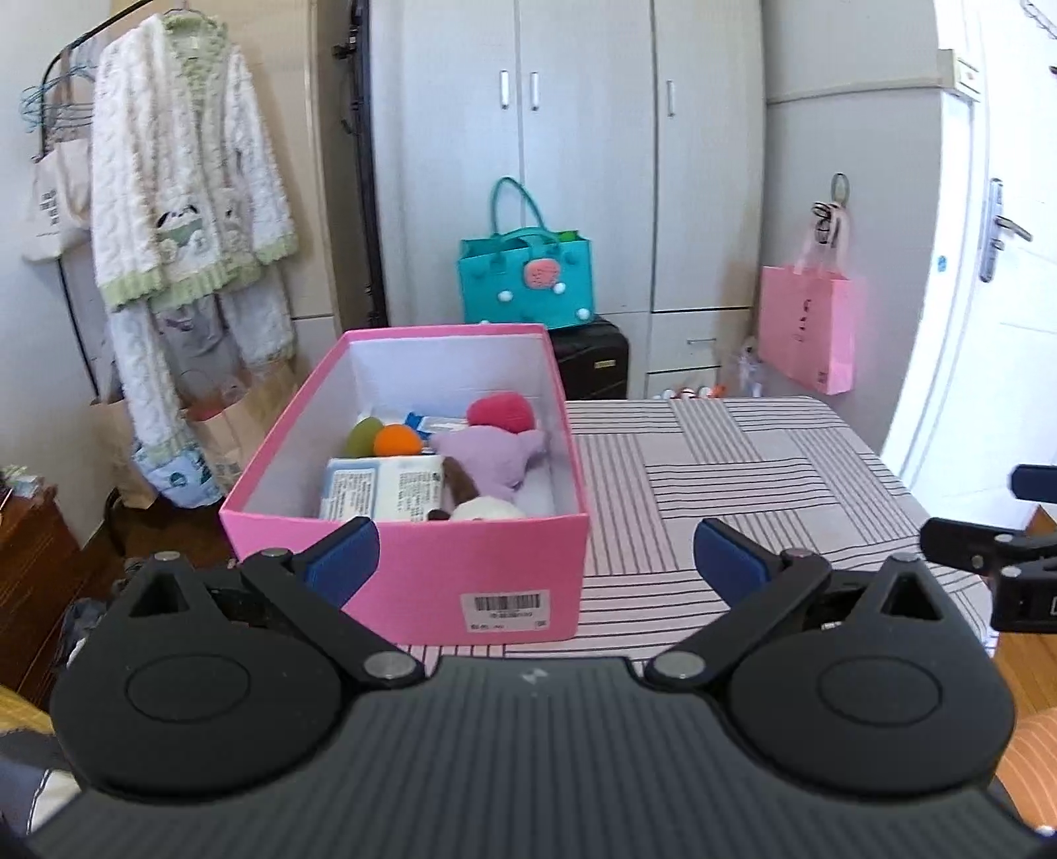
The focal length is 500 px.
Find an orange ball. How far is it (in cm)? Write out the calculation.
Location: (396, 439)
Edge pixels: (374, 440), (421, 440)
Apparent size = 421 − 374 = 47 px
True size ≈ 4.2 cm
Distance = focal length × true size / apparent size = 500 × 4.2 / 47 = 44.7 cm
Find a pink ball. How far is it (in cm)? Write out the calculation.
Location: (501, 410)
Edge pixels: (471, 404), (535, 417)
Apparent size = √((535 − 471)² + (417 − 404)²) = 65 px
True size ≈ 6.1 cm
Distance = focal length × true size / apparent size = 500 × 6.1 / 65 = 46.9 cm
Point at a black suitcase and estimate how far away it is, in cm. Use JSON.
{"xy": [590, 360], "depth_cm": 111.3}
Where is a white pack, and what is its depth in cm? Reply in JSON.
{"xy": [380, 489], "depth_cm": 35.4}
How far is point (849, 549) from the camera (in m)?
0.342
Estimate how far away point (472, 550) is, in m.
0.242
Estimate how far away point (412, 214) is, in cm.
109.9
